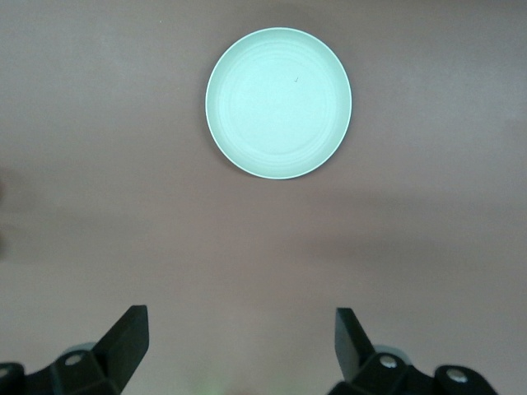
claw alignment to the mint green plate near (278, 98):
Right 35 mm and up 178 mm.
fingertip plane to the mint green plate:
364 mm.
